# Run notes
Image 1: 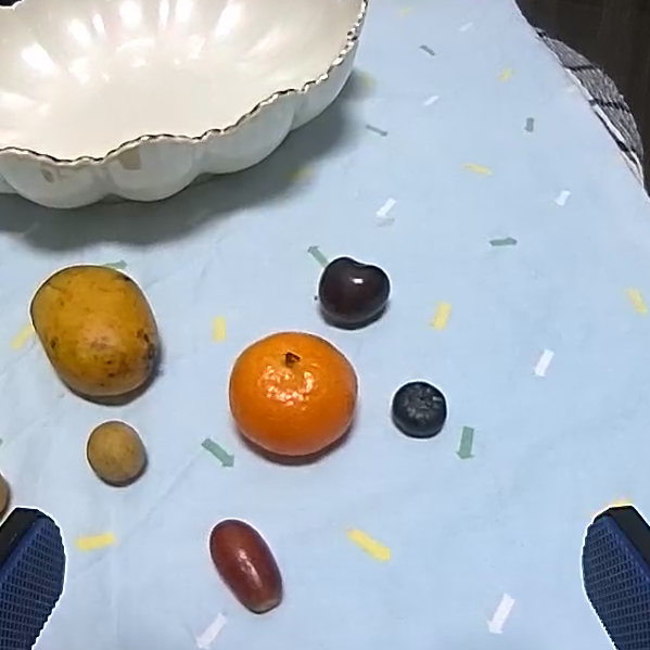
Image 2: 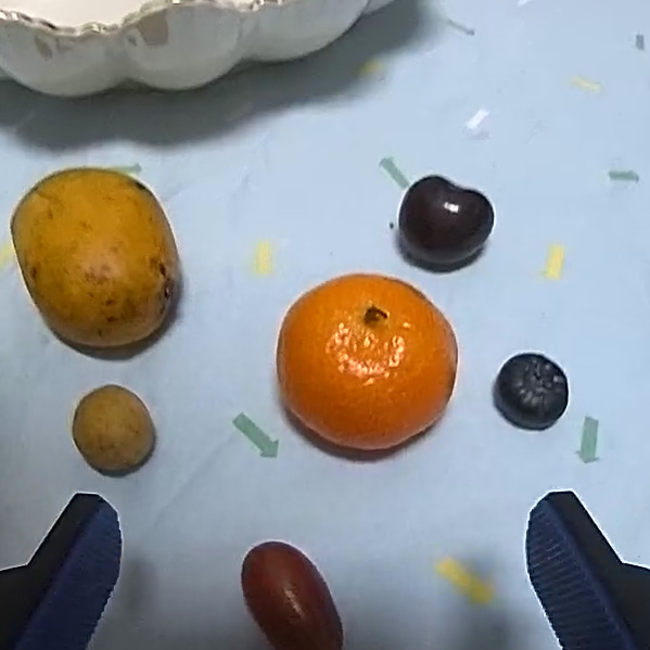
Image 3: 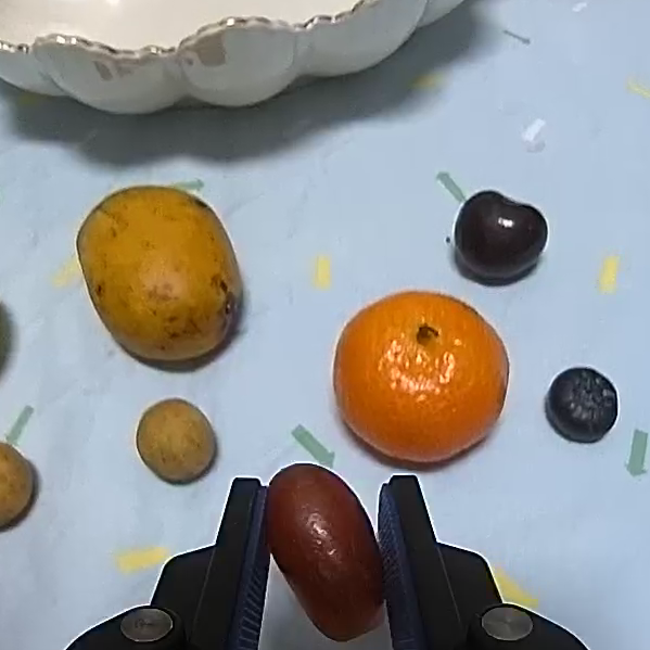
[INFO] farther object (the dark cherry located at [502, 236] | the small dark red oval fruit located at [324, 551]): dark cherry
